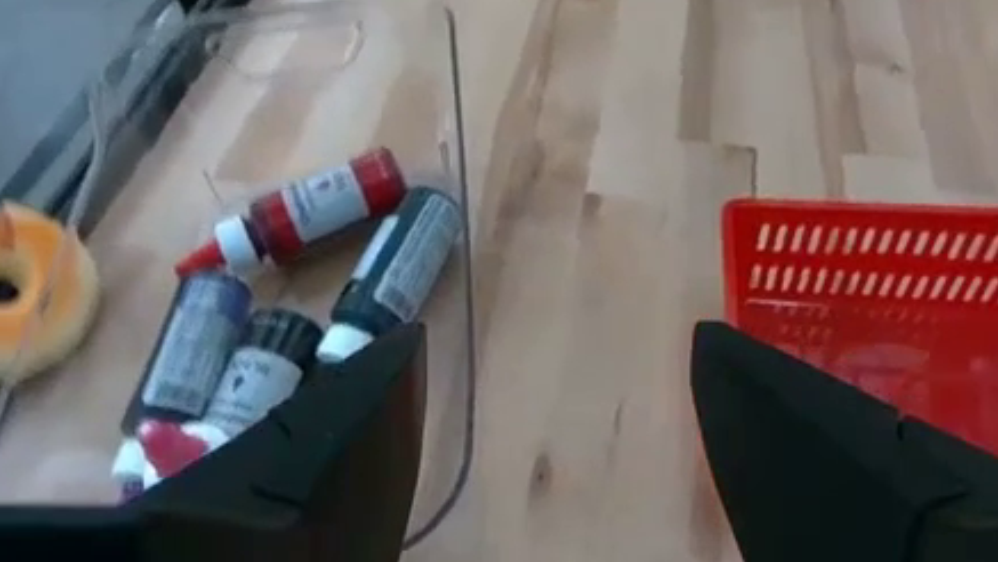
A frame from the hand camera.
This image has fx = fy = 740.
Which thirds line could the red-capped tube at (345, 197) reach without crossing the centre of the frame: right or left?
Left.
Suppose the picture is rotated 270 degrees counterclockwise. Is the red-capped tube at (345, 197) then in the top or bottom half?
Top.
